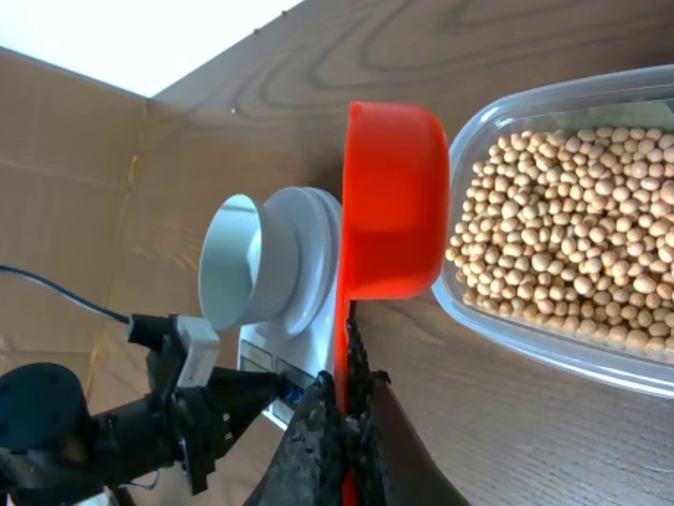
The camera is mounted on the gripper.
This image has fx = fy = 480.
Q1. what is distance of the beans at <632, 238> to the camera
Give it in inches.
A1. about 8.1 inches

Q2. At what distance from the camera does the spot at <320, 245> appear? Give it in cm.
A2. about 39.3 centimeters

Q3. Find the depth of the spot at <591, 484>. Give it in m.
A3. about 0.238 meters

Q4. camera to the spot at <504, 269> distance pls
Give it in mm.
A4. about 224 millimeters

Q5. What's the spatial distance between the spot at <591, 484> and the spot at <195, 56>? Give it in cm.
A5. about 81.6 centimeters

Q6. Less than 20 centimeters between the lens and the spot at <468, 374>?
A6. nope

